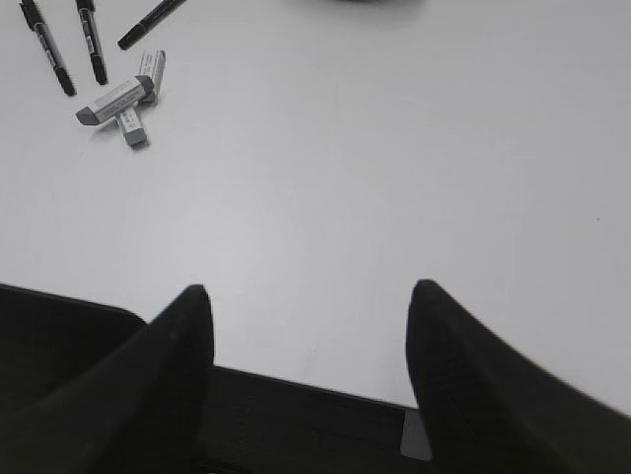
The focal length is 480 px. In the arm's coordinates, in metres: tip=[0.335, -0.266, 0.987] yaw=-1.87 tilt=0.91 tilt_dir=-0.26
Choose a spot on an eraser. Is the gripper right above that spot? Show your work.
Eraser: at (139, 86)
Going straight down, the gripper lands at: (324, 414)
Gap right in the picture ≈ -0.144 m
Gap up in the picture ≈ 0.251 m
Picture right, in the arm's axes = (cos(yaw), sin(yaw)) = (cos(-1.87), sin(-1.87)) = (-0.295, -0.956)
Picture up, in the arm's axes = (-sin(yaw), cos(yaw)) = (0.956, -0.295)
Move = gap right * picture right + gap up * picture up = -0.144 * (-0.295, -0.956) + 0.251 * (0.956, -0.295) = (0.282, 0.064) m
Target = tip + move = (0.335, -0.266) + (0.282, 0.064) = (0.617, -0.202) m
Length of the move = sqrt(0.282^2 + 0.064^2) = 0.289 m
Lined up (within 0.02 m)? 0.289 >= 0.02, so no
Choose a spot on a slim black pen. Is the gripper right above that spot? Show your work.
Slim black pen: at (150, 20)
Going straight down, the gripper lands at: (324, 414)
Gap right in the picture ≈ -0.154 m
Gap up in the picture ≈ 0.347 m
Picture right, in the arm's axes = (cos(yaw), sin(yaw)) = (cos(-1.87), sin(-1.87)) = (-0.295, -0.956)
Picture up, in the arm's axes = (-sin(yaw), cos(yaw)) = (0.956, -0.295)
Move = gap right * picture right + gap up * picture up = -0.154 * (-0.295, -0.956) + 0.347 * (0.956, -0.295) = (0.377, 0.045) m
Target = tip + move = (0.335, -0.266) + (0.377, 0.045) = (0.712, -0.221) m
Length of the move = sqrt(0.377^2 + 0.045^2) = 0.380 m
Lined up (within 0.02 m)? 0.380 >= 0.02, so no
